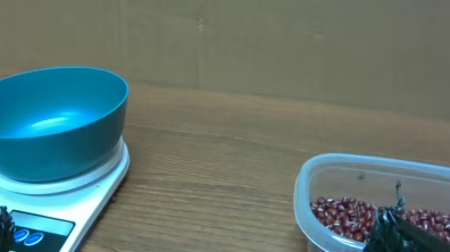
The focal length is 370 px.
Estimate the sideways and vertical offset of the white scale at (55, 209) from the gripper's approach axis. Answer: Left: 12.9cm, down: 16.7cm.
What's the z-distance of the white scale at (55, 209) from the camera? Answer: Approximately 34.2cm.
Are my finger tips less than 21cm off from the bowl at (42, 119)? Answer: no
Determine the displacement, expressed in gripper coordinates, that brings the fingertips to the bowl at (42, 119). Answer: Left: 18.5cm, down: 14.1cm, forward: 32.3cm.
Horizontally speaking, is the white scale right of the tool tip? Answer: no
